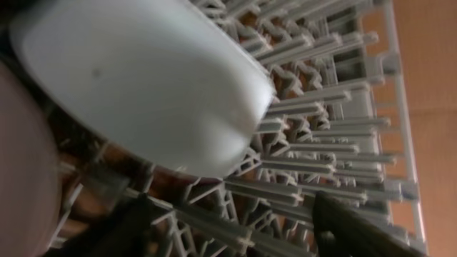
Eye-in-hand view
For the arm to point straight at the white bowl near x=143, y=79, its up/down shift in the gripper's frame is 5cm up.
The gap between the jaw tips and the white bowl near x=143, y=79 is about 6cm.
